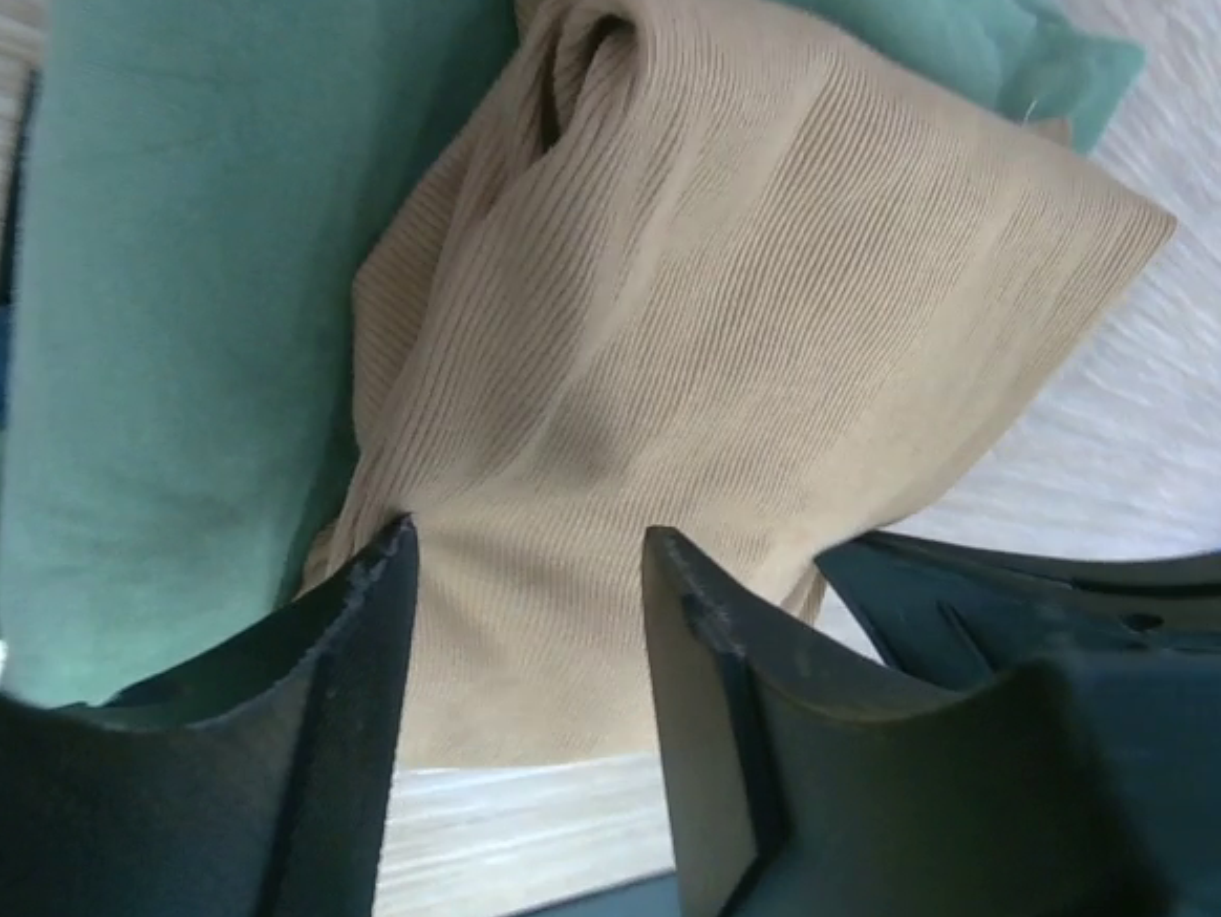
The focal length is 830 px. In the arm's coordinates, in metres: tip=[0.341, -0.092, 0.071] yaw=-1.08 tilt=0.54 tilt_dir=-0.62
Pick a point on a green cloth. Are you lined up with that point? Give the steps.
Green cloth: at (254, 89)
Going straight down, the gripper lands at: (523, 520)
Error right in the picture ≈ -0.025 m
Error up in the picture ≈ 0.069 m
Picture right, in the arm's axes = (cos(yaw), sin(yaw)) = (cos(-1.08), sin(-1.08)) = (0.471, -0.882)
Picture up, in the arm's axes = (-sin(yaw), cos(yaw)) = (0.882, 0.471)
Move = error right × picture right + error up × picture up = -0.025 × (0.471, -0.882) + 0.069 × (0.882, 0.471) = (0.049, 0.055) m
New position = tip + move = (0.341, -0.092) + (0.049, 0.055) = (0.390, -0.037) m
Length of the move = √(0.049² + 0.055²) = 0.074 m
Lined up (within 0.02 m)? 0.074 ≥ 0.02, so no
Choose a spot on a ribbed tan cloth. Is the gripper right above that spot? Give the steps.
Ribbed tan cloth: at (726, 282)
Going straight down, the gripper lands at: (523, 520)
Error right in the picture ≈ 0.034 m
Error up in the picture ≈ 0.044 m
Picture right, in the arm's axes = (cos(yaw), sin(yaw)) = (cos(-1.08), sin(-1.08)) = (0.471, -0.882)
Picture up, in the arm's axes = (-sin(yaw), cos(yaw)) = (0.882, 0.471)
Move = error right × picture right + error up × picture up = 0.034 × (0.471, -0.882) + 0.044 × (0.882, 0.471) = (0.055, -0.009) m
New position = tip + move = (0.341, -0.092) + (0.055, -0.009) = (0.396, -0.101) m
Length of the move = √(0.055² + (-0.009)²) = 0.056 m
Lined up (within 0.02 m)? 0.056 ≥ 0.02, so no
